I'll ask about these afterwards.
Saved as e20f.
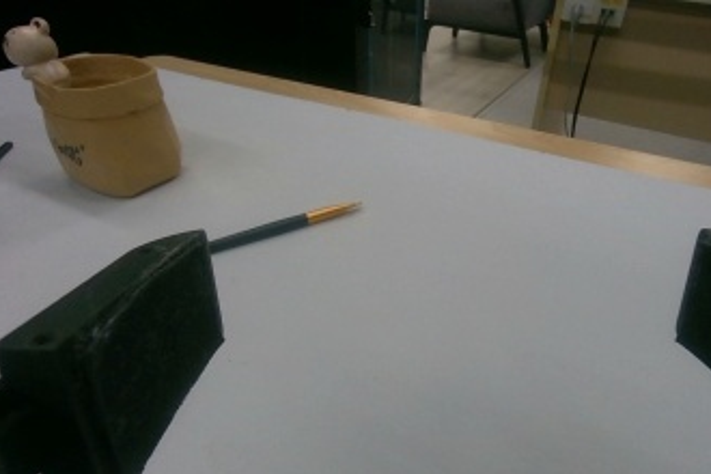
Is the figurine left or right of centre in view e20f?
left
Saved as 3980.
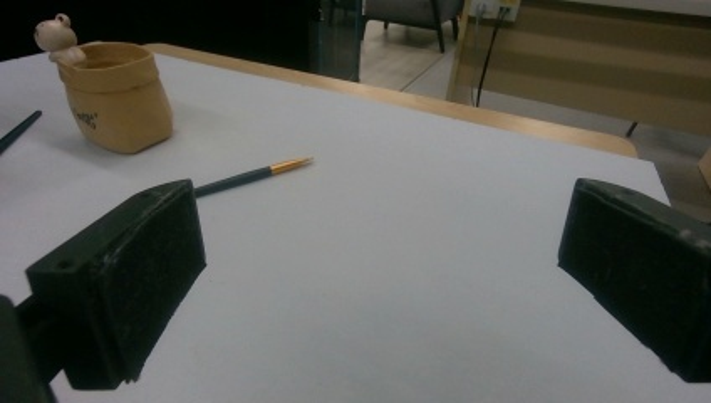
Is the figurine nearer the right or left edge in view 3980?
left
